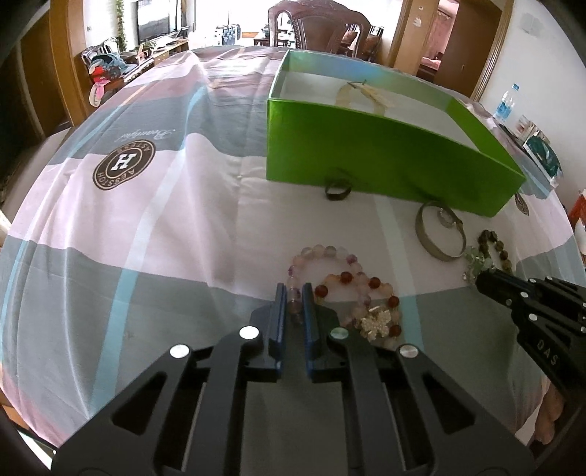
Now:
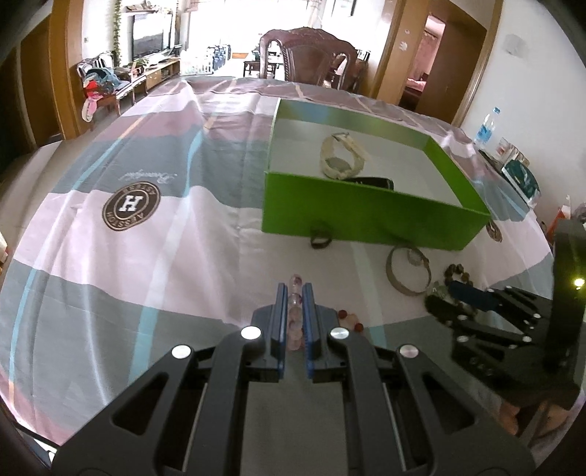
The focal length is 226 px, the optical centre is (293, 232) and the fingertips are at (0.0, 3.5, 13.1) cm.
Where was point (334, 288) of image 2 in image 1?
[355, 246]
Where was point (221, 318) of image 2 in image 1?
[209, 280]
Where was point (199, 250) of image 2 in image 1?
[190, 200]
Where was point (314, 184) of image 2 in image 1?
[329, 116]
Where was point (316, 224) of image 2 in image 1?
[332, 172]
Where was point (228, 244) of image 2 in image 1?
[225, 193]
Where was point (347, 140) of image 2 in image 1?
[364, 87]
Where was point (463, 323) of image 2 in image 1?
[526, 301]
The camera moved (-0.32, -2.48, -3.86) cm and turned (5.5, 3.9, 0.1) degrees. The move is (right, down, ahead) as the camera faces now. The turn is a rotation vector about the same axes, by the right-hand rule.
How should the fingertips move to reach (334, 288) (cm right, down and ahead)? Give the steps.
In image 1: (355, 246)
Lens distortion: small
Corrected for the turn = (355, 246) rotated by (-5.5, -3.9, -0.1) degrees = (339, 267)
Parallax in y = 267 - 288 = -21 px
Pixels from centre = 267 - 232 = 35 px
Depth = (focal length · move down - pixels from centre · move ahead) / parallax = (226 · (-2.48) - 35 · (-3.86)) / (-21) = (-560.48 - (-135.1)) / (-21) = -425.38 / (-21) = 20.3 cm
Right of the camera ≈ 3.8 cm
Down from the camera ≈ 5.2 cm
Offset = (right, down, depth) - fingertips = (3.8, 5.2, 20.3) - (0.0, 3.5, 13.1) = (3.8, 1.7, 7.2) cm
Between the fingers? no
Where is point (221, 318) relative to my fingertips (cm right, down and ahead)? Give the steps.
In image 1: (209, 280)
Lens distortion: small
Corrected for the turn = (209, 280) rotated by (-5.5, -3.9, -0.1) degrees = (189, 305)
Parallax in x = 189 - 221 = -32 px
Pixels from centre = 189 - 293 = -104 px
Depth = (focal length · move right - pixels from centre · move ahead) / parallax = (226 · (-0.32) - (-104) · (-3.86)) / (-32) = (-72.32 - 401.44) / (-32) = -473.76 / (-32) = 14.8 cm
Right of the camera ≈ -5.2 cm
Down from the camera ≈ 6.2 cm
Offset = (right, down, depth) - fingertips = (-5.2, 6.2, 14.8) - (0.0, 3.5, 13.1) = (-5.2, 2.7, 1.7) cm
Between the fingers? no
